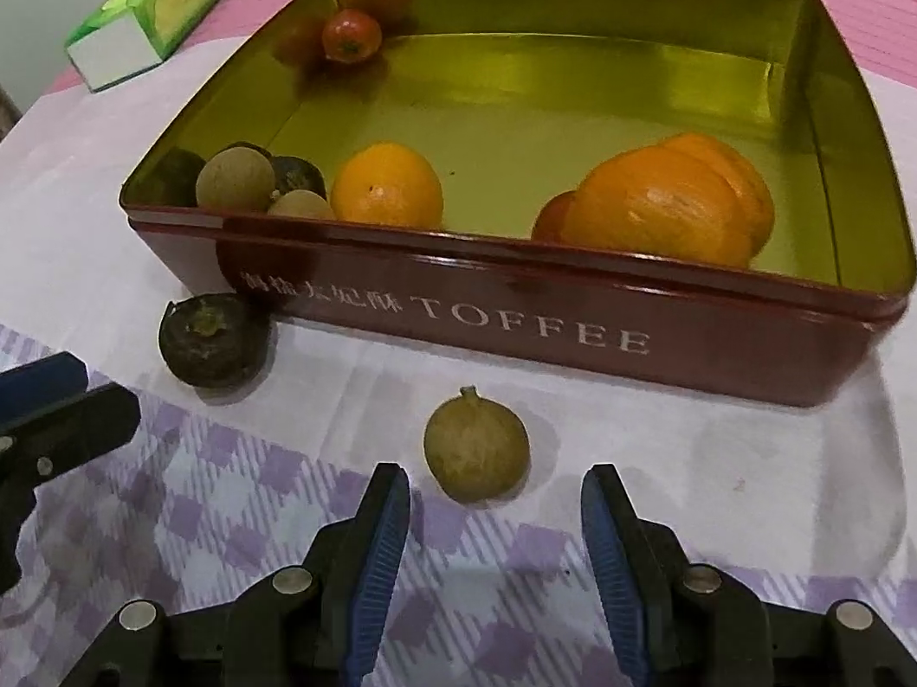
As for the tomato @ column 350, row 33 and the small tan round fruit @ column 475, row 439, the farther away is the tomato.
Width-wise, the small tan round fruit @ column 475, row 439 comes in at 0.024 meters.
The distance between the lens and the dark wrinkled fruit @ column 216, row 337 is 0.144 meters.
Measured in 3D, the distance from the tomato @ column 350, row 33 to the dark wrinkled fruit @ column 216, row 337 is 0.172 meters.
